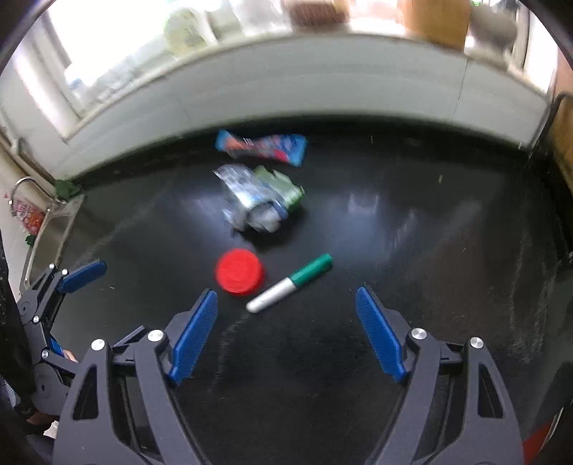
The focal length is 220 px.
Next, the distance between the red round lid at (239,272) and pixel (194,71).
0.286 m
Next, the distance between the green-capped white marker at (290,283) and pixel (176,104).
0.327 m
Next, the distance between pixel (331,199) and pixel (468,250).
0.195 m
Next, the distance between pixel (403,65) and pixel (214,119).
0.296 m
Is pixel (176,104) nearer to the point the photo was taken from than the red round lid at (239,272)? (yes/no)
no
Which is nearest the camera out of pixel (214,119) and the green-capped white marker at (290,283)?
the green-capped white marker at (290,283)
